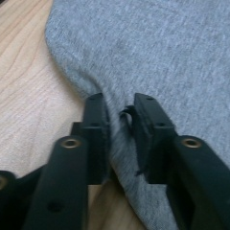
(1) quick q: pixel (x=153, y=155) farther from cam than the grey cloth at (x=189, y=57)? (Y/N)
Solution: N
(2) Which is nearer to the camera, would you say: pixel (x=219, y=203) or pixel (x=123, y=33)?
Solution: pixel (x=219, y=203)
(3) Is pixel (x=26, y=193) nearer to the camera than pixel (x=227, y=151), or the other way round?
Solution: pixel (x=26, y=193)
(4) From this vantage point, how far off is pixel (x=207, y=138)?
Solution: 10.5 cm
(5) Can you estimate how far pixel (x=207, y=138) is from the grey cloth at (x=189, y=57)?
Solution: 4.9 cm
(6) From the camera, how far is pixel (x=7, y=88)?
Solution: 11.3 cm
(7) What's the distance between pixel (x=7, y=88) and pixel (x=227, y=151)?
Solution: 12.1 cm
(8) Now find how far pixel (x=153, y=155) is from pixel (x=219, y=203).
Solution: 3.1 cm
